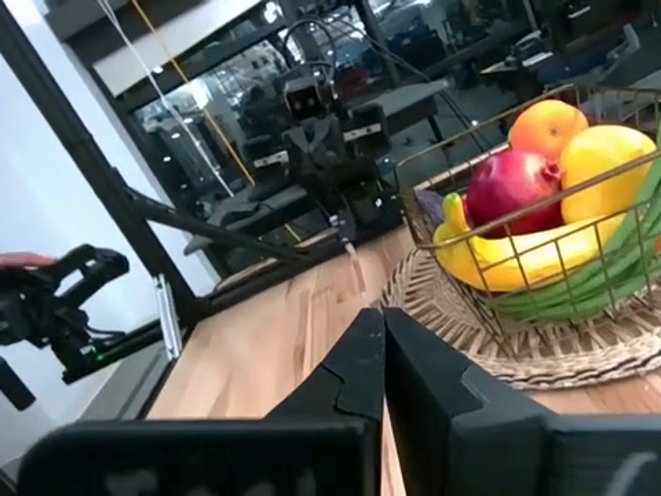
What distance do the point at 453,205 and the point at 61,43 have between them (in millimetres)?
4015

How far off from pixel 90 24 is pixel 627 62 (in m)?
3.973

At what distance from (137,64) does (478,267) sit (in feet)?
12.697

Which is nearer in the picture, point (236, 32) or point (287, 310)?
point (287, 310)

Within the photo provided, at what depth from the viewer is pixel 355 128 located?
0.589 meters

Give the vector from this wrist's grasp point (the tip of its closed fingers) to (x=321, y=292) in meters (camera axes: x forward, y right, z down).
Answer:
(0.544, -0.026, 0.047)

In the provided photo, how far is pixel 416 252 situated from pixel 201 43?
3.498 meters

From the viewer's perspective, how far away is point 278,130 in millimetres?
602

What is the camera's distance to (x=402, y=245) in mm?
659

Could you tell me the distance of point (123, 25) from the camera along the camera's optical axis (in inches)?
133.68

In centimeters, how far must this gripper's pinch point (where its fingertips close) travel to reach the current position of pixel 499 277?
23.4

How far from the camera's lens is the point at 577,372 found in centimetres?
30.3

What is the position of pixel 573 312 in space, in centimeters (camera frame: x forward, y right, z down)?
(33.4, 18.6, 4.9)

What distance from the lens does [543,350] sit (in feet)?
1.104

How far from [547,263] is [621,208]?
0.092 m

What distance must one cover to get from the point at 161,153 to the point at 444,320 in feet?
12.511

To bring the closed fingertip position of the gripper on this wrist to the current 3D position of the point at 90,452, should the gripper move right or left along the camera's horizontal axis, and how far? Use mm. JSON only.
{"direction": "left", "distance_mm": 33}

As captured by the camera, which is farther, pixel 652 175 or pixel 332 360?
pixel 652 175

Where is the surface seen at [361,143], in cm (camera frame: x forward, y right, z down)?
(59.8, 4.2, -13.9)

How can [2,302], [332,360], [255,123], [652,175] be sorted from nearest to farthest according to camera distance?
[332,360]
[652,175]
[255,123]
[2,302]

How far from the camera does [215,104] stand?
145.08 inches

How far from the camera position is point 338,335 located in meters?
0.518

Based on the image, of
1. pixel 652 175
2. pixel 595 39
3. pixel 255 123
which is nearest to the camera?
pixel 652 175

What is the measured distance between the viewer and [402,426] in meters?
0.083

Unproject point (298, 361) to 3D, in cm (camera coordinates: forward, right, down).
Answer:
(50.7, -3.6, 12.9)

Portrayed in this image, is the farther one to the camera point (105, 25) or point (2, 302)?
point (105, 25)

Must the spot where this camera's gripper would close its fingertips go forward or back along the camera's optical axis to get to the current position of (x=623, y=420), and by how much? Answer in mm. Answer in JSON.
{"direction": "back", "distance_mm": 74}
